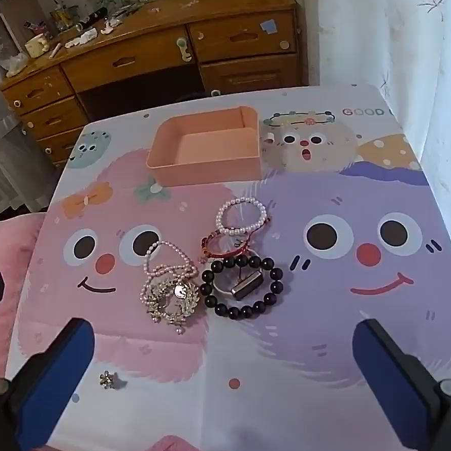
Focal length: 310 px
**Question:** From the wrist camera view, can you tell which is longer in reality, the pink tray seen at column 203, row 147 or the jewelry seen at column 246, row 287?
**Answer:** The pink tray.

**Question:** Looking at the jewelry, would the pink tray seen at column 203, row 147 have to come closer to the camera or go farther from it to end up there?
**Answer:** Closer.

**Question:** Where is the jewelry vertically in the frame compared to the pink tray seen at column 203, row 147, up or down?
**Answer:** Down.

